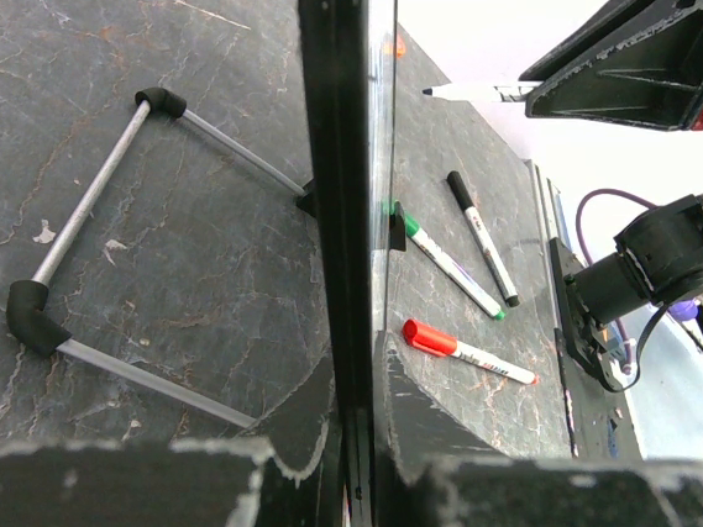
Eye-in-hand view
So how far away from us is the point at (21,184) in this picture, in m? 0.198m
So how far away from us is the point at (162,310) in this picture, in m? 0.211m
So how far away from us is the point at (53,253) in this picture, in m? 0.188m
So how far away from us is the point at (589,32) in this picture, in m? 0.261m
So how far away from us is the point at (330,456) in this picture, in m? 0.071m
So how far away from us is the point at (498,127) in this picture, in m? 0.768m
